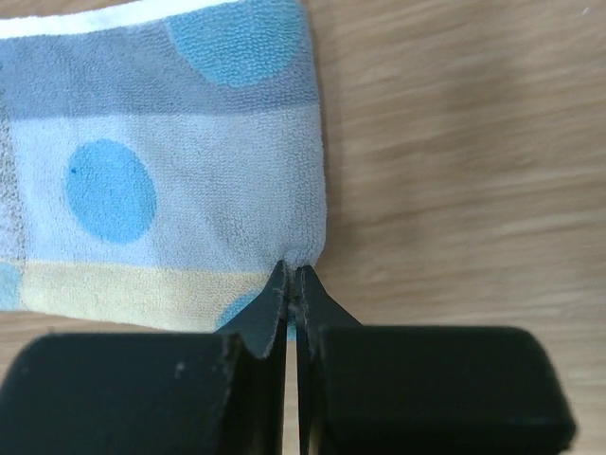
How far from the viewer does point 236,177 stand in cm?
14.3

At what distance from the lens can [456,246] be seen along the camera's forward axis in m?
0.139

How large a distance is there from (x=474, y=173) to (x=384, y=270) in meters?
0.049

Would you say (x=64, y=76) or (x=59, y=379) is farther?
(x=64, y=76)

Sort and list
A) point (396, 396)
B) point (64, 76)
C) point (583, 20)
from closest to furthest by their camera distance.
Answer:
point (396, 396)
point (583, 20)
point (64, 76)

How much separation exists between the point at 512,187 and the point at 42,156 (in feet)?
0.632

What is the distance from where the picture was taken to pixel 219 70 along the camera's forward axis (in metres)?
0.135

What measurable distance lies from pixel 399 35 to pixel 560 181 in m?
0.075

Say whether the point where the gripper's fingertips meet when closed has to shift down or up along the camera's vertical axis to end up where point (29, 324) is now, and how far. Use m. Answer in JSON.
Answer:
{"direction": "down", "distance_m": 0.034}

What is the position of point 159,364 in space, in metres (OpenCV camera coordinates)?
(-0.013, 0.012, 0.032)

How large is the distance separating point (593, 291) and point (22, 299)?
0.251m

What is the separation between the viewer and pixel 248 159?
0.141m

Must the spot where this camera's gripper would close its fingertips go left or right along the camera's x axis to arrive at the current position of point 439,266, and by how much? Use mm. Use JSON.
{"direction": "right", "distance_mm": 55}

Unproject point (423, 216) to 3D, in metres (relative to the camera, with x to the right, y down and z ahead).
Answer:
(0.045, -0.005, 0.140)

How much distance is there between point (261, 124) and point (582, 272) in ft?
0.414

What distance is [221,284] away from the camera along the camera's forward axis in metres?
0.155

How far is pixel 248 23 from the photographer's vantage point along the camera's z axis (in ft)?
0.426

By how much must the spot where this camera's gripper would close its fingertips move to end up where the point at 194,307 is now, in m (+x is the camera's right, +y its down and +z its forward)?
(-0.044, 0.016, 0.011)

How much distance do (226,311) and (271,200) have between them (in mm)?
53

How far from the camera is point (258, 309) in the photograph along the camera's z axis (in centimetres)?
9.8

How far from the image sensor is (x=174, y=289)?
15.9 cm

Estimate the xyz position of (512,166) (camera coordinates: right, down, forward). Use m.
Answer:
(0.073, -0.022, 0.128)

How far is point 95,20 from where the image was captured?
0.147 metres

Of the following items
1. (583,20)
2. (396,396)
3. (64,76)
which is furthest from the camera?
(64,76)

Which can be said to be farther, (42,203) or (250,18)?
(42,203)

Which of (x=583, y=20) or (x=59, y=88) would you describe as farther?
(x=59, y=88)

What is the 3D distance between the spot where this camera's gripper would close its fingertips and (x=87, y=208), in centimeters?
9.6
